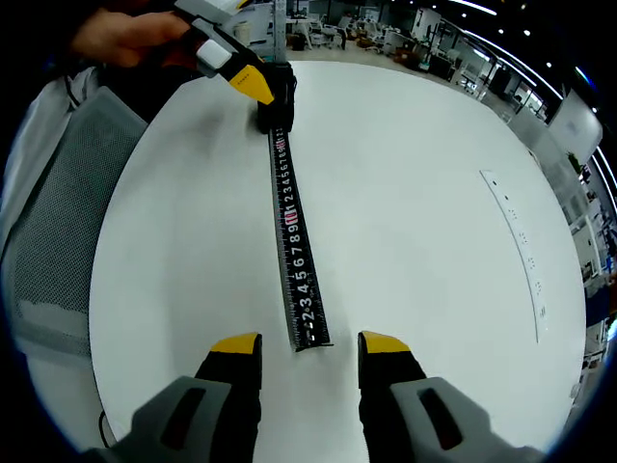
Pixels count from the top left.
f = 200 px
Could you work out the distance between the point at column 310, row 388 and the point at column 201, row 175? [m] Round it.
0.23
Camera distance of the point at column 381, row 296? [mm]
156
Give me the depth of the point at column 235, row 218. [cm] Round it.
18
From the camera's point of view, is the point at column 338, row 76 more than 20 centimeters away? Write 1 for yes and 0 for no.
1
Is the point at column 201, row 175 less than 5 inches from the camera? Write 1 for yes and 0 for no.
0
